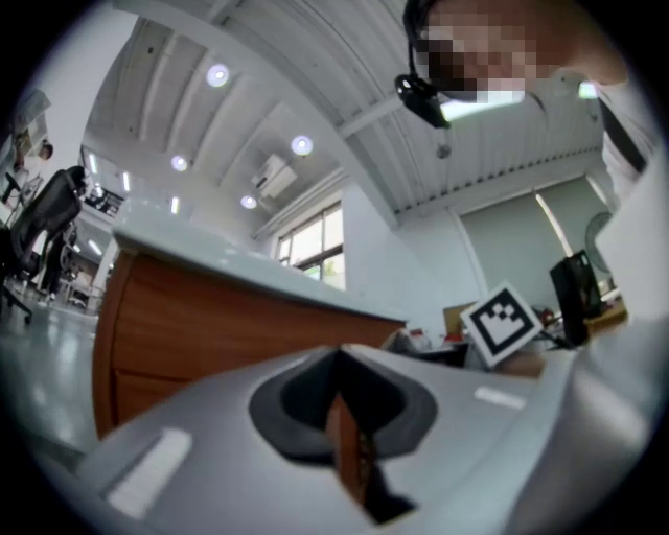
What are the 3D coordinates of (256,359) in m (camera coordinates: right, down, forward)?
(-0.063, 0.075, 0.110)

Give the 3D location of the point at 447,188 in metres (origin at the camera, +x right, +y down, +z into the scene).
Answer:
(1.999, -1.406, 2.239)

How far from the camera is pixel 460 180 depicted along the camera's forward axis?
80.70 inches

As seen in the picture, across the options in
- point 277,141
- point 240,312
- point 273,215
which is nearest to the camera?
point 240,312

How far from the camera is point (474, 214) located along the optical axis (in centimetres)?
220.3

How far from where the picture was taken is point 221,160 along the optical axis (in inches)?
182.53

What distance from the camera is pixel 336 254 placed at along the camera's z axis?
13.839 feet

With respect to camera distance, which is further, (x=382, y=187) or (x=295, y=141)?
(x=295, y=141)

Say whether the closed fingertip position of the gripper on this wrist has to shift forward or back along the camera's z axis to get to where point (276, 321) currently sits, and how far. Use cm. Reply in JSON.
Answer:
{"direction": "forward", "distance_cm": 2.4}

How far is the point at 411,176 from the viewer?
2123 millimetres

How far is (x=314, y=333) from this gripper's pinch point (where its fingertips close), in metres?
0.067

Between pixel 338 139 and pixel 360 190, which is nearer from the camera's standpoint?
pixel 338 139

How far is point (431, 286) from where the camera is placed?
2.218m

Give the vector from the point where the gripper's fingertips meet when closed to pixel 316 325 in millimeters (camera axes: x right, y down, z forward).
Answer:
(-29, 12, 62)

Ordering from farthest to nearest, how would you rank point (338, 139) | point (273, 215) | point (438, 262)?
point (273, 215) → point (438, 262) → point (338, 139)

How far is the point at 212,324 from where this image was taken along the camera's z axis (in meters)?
0.091

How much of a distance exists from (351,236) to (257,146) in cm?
468.4

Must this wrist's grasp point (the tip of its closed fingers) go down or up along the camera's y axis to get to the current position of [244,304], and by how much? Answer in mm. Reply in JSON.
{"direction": "up", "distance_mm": 24}

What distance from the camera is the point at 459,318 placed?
1.809 meters

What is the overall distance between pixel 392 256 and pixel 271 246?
5.208m

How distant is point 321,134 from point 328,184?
3327 millimetres

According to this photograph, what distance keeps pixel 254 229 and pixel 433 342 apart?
7887 mm

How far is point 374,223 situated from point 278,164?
362.6 centimetres

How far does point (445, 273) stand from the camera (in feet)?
7.012

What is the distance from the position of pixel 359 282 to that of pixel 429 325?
146.6 cm

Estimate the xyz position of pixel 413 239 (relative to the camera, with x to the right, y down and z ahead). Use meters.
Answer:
(1.427, -0.513, 2.639)

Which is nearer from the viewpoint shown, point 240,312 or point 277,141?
point 240,312
